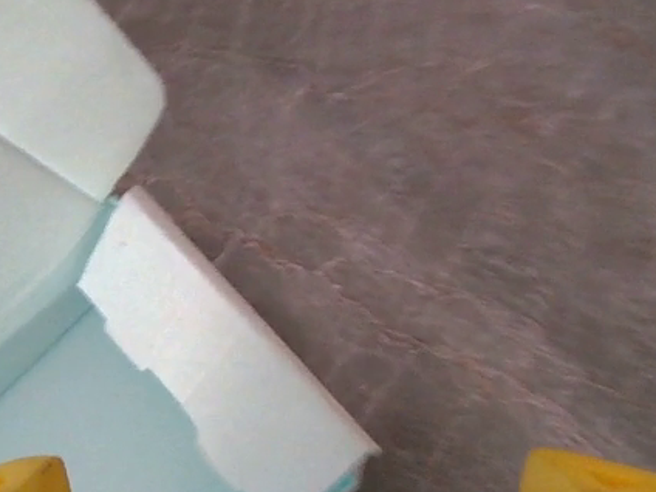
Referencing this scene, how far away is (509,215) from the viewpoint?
0.199 metres

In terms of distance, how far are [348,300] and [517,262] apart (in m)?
0.055

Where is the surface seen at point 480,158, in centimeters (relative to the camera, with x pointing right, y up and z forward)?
(5.0, 2.9, 20.4)

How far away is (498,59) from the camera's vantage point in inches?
8.26

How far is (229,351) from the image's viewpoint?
0.526 feet

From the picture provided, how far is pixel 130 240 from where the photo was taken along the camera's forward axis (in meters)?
0.170

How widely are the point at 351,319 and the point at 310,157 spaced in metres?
0.058

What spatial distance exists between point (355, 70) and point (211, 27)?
5.8cm

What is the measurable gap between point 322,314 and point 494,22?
117 mm

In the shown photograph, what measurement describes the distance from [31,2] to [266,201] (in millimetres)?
105

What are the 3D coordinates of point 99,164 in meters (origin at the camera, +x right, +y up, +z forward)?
(-0.061, 0.022, 0.158)

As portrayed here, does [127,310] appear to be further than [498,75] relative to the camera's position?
No

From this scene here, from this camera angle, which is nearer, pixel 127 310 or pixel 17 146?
pixel 17 146

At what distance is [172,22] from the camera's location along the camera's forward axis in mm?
228

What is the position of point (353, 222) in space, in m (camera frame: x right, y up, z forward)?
(0.008, 0.008, 0.205)

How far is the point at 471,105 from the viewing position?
0.208m

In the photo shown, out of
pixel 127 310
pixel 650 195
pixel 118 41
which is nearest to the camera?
pixel 118 41

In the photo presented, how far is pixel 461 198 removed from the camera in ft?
0.663

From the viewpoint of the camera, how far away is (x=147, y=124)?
0.155 metres

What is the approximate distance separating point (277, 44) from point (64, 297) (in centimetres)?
11.7

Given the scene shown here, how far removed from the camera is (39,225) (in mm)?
162

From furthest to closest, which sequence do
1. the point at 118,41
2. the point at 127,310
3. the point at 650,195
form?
1. the point at 650,195
2. the point at 127,310
3. the point at 118,41
